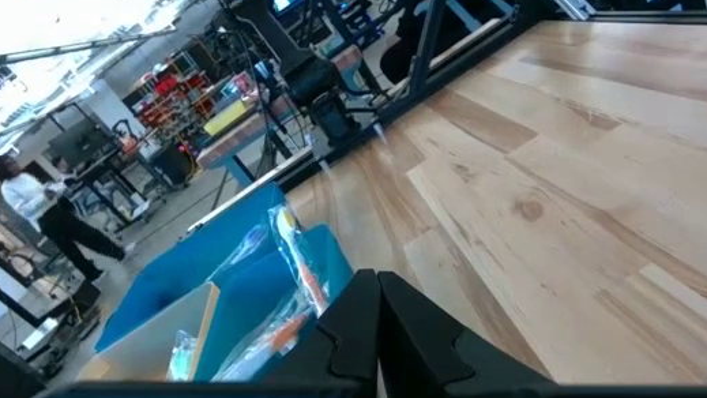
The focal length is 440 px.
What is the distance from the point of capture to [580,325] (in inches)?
10.17

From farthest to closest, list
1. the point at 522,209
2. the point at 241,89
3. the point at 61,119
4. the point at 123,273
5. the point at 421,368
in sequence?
the point at 61,119
the point at 123,273
the point at 241,89
the point at 522,209
the point at 421,368

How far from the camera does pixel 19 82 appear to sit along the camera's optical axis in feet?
15.118

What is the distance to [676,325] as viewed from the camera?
0.749 feet

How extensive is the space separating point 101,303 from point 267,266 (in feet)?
14.266

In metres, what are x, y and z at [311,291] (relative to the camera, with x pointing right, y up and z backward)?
(-0.036, -0.078, -0.370)

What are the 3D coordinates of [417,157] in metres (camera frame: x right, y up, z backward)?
(0.082, 0.053, -0.575)

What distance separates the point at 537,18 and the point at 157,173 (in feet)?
18.071

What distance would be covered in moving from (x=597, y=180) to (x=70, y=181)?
19.170 ft

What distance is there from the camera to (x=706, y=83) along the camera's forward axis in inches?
14.43

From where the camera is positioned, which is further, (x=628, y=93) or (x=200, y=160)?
(x=200, y=160)

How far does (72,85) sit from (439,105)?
5.366 m

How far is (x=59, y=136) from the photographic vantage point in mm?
4884

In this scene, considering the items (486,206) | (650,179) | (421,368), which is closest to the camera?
(421,368)

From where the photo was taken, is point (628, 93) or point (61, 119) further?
point (61, 119)

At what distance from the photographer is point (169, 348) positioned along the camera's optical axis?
1.561ft

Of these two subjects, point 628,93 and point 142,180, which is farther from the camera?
point 142,180

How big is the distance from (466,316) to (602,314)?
3.47 inches

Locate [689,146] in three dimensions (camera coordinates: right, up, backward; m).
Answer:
(0.242, 0.037, -0.322)

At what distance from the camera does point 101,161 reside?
514.0 centimetres

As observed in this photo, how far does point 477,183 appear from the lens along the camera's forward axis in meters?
0.445

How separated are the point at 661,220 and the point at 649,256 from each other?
0.033m

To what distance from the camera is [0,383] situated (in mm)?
2778
